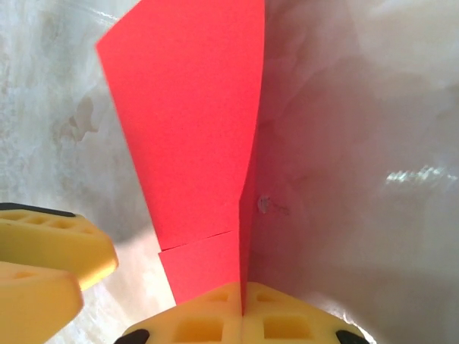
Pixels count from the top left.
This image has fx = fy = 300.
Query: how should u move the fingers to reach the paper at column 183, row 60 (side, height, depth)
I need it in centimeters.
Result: Move the gripper 2.7 centimeters to the left, 6.5 centimeters up and 7.4 centimeters forward.
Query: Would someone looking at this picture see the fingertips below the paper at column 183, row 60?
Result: Yes.
